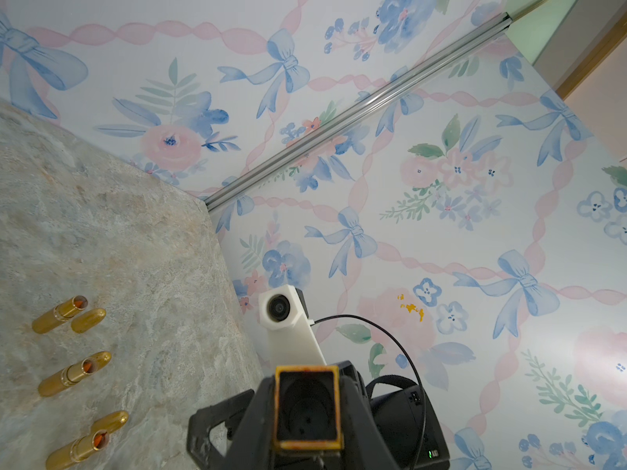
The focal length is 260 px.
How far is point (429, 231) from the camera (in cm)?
65.7
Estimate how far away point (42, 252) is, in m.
0.329
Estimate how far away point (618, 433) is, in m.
0.503
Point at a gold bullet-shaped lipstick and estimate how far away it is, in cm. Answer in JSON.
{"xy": [68, 309], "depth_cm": 28.0}
